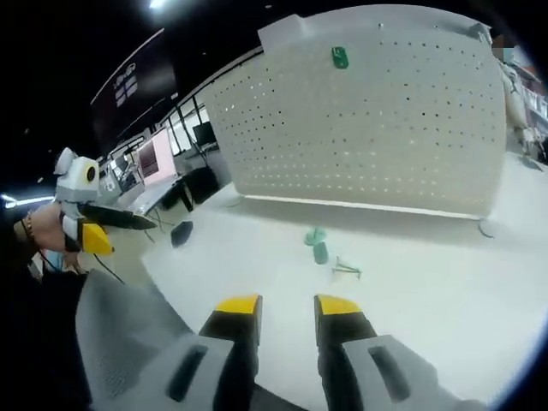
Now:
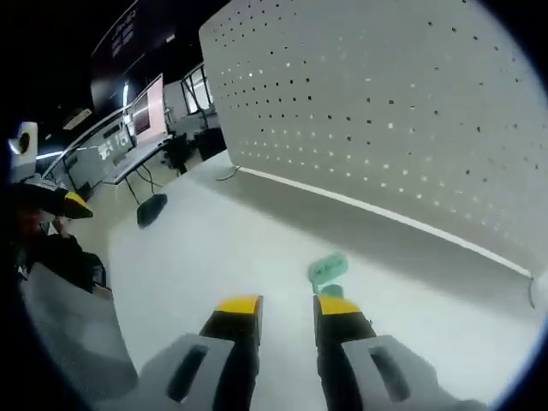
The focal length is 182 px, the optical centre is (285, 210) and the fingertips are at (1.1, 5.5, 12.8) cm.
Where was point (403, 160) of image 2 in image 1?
[373, 167]
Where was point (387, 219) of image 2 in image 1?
[368, 209]
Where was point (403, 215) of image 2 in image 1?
[379, 204]
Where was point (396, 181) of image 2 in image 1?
[370, 183]
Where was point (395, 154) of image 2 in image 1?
[367, 163]
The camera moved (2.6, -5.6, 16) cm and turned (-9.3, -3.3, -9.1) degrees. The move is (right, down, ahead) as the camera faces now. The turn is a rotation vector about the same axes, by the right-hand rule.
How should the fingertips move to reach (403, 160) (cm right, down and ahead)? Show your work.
Same point in image 1: (373, 167)
Lens distortion: too large to triangulate
Depth ~ 17.3 cm
Right of the camera ~ 13.7 cm
Down from the camera ~ -5.8 cm
From the fingertips = (right, down, depth) - fingertips = (13.7, -5.8, 17.3) - (1.1, 5.5, 12.8) = (12.6, -11.3, 4.5) cm
If I closed now, would that point be between the fingertips? no
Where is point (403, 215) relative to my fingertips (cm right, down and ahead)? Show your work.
Same point in image 1: (379, 204)
Lens distortion: too large to triangulate
Depth ~ 21.1 cm
Right of the camera ~ 16.2 cm
Down from the camera ~ 0.7 cm
From the fingertips = (right, down, depth) - fingertips = (16.2, 0.7, 21.1) - (1.1, 5.5, 12.8) = (15.1, -4.8, 8.3) cm
If I closed now, would that point be between the fingertips? no
